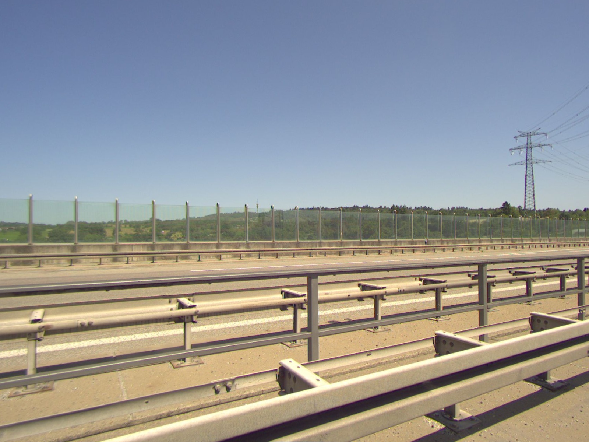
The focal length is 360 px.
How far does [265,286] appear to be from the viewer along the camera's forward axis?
33.2 feet

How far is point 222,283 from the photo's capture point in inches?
434

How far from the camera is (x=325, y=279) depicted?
37.6 feet

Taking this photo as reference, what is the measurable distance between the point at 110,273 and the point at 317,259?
11.3m

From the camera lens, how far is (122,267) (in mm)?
17296

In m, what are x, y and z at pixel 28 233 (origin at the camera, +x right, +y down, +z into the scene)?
(-13.74, 0.62, 18.94)

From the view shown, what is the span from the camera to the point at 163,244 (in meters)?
22.1

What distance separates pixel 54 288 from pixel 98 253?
1005 centimetres

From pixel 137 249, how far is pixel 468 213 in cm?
3155

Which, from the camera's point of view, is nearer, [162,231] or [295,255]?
[162,231]

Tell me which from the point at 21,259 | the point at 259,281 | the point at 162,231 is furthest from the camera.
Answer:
the point at 162,231

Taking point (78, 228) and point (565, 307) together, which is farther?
point (78, 228)

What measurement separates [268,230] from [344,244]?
19.5 ft

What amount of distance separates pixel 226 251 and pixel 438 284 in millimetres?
19364

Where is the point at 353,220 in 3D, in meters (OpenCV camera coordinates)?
(4.94, -0.06, 30.10)

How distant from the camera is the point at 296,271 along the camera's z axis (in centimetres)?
1446

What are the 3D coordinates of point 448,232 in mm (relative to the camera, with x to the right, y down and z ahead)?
(15331, 1124, 35724)

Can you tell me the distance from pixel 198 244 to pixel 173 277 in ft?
35.4

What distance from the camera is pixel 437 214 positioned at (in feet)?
114

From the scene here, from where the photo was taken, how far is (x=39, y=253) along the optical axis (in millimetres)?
18086

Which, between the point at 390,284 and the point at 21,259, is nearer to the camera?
the point at 390,284

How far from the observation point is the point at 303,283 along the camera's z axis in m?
10.7

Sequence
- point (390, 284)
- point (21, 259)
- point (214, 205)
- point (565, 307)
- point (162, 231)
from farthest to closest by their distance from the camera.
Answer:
point (214, 205)
point (162, 231)
point (21, 259)
point (565, 307)
point (390, 284)
